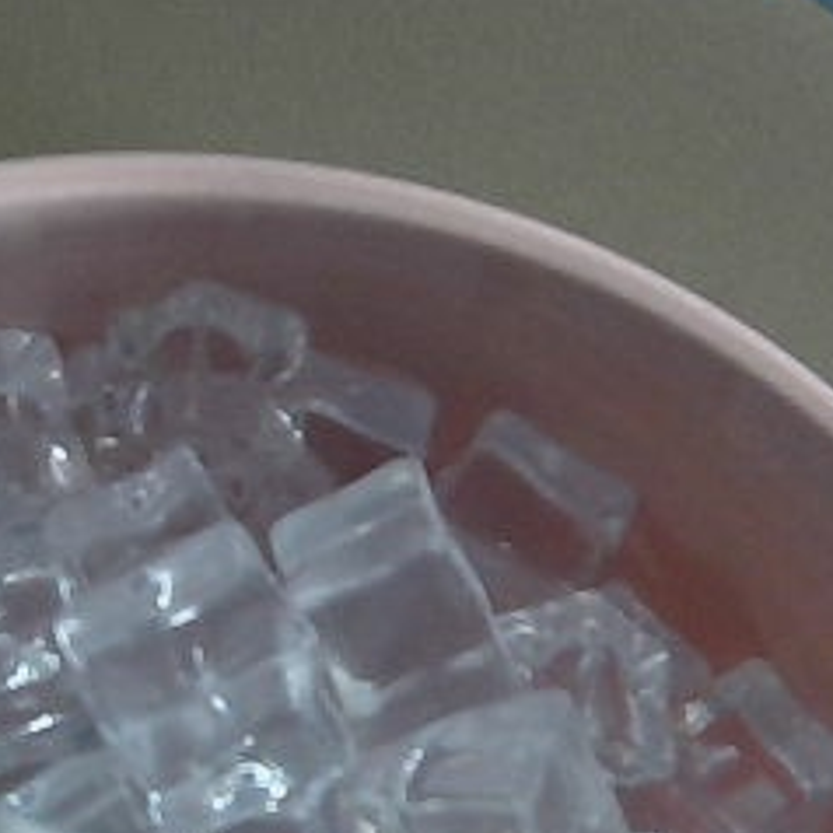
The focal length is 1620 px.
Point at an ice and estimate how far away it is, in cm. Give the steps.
Pixel: (537, 516)
Edge pixels: (447, 473), (604, 571)
Apparent size = sqrt((604 - 447)^2 + (571 - 473)^2) = 185 px
Real size ≈ 2.4 cm
Distance = focal length * real size / apparent size = 1620 * 2.4 / 185 = 21.0 cm
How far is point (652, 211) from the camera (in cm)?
24.5
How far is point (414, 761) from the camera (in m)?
0.178
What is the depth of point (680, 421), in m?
0.173
